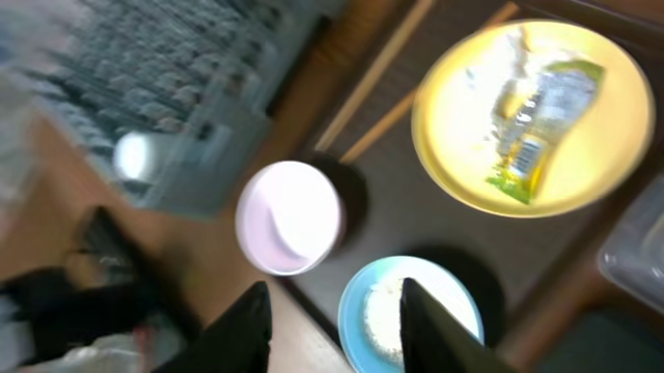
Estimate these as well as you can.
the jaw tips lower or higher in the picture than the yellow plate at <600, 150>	lower
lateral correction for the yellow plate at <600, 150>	right: 227 millimeters
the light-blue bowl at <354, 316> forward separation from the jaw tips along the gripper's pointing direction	171 millimeters
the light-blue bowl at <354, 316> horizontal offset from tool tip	right: 23 millimeters
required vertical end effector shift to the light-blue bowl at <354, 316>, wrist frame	down: 179 millimeters
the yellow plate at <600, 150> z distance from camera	281 millimeters
